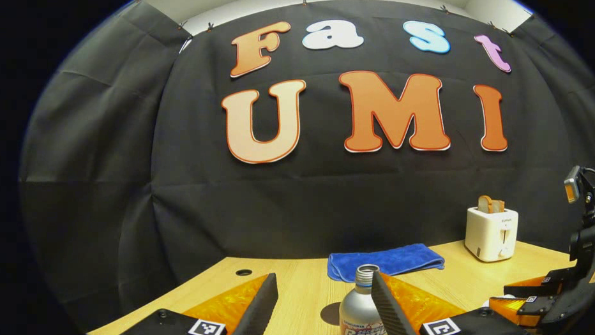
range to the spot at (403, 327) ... 54 mm.
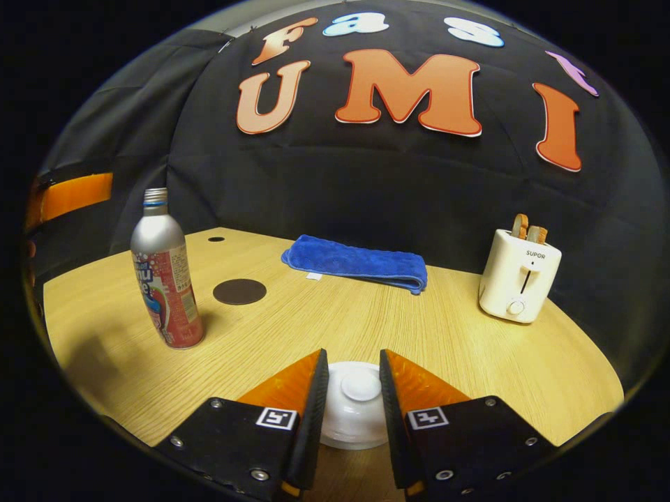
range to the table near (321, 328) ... 300 mm.
